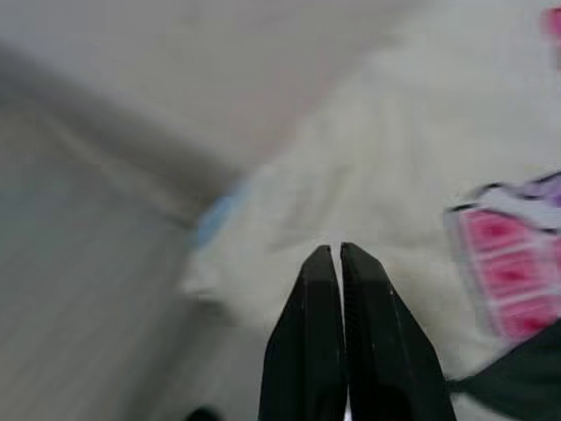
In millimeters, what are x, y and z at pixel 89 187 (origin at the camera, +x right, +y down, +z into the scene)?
(-411, -51, 900)

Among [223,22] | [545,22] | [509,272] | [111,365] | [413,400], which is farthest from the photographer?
[111,365]

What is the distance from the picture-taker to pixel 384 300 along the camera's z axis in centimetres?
8.1

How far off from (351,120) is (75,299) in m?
0.795

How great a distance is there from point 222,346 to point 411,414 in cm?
86.6

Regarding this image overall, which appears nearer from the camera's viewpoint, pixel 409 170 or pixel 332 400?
pixel 332 400

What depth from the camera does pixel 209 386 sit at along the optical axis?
869 millimetres

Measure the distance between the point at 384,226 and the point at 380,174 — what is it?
3.2cm

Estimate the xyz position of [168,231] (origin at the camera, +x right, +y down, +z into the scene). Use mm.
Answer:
(-231, 44, 864)

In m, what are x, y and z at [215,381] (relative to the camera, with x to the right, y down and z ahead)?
(-0.136, 0.358, 0.869)

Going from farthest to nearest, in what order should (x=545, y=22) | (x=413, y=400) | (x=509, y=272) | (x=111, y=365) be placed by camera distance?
(x=111, y=365) → (x=545, y=22) → (x=509, y=272) → (x=413, y=400)

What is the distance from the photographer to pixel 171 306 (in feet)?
2.863

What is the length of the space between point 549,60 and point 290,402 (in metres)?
0.282

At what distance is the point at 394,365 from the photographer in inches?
2.70

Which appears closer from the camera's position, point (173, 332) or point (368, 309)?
point (368, 309)

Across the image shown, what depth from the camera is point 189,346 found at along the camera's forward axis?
87.8 cm

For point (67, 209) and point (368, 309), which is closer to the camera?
point (368, 309)

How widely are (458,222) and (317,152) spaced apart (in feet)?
0.312

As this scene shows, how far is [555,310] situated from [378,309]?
179mm

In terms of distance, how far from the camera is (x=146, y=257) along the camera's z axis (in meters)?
0.867

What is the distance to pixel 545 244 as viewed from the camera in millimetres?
212

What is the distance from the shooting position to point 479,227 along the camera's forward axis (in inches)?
8.84

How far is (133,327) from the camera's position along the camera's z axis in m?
0.872
